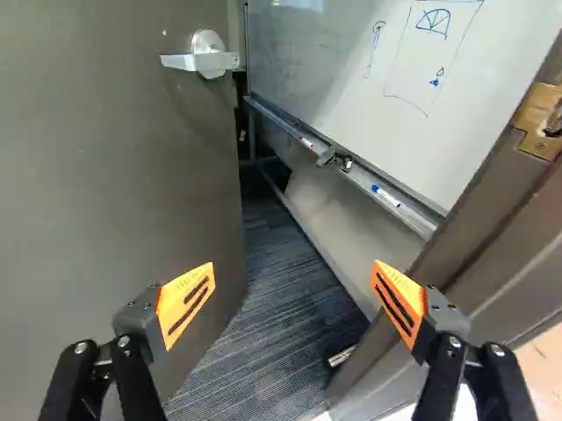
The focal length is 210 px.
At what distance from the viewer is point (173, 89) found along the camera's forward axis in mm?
383

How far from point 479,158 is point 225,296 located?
35.94 inches

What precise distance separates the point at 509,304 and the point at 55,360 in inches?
27.49

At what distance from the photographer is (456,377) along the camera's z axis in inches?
3.41

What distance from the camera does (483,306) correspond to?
23.8 centimetres

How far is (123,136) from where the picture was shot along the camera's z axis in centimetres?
34.0

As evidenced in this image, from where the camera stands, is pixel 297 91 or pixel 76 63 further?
pixel 297 91

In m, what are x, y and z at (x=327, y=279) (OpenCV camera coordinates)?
(0.232, 0.355, 1.218)

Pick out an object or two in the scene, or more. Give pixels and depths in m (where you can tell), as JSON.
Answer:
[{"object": "whiteboard", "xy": [360, 71], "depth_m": 0.699}, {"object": "brass strike plate", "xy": [537, 121]}, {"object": "dark door", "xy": [97, 175], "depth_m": 0.328}]

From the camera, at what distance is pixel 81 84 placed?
271mm

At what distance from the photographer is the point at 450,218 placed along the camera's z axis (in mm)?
261

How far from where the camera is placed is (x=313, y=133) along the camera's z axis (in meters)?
1.052

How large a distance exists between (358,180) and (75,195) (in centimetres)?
75.1

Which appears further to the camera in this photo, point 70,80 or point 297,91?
point 297,91

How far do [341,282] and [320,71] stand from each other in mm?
1040

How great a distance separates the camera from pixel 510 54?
0.376m

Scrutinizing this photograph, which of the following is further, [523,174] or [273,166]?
[273,166]

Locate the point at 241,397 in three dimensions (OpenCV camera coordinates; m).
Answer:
(-0.175, 0.679, 0.779)
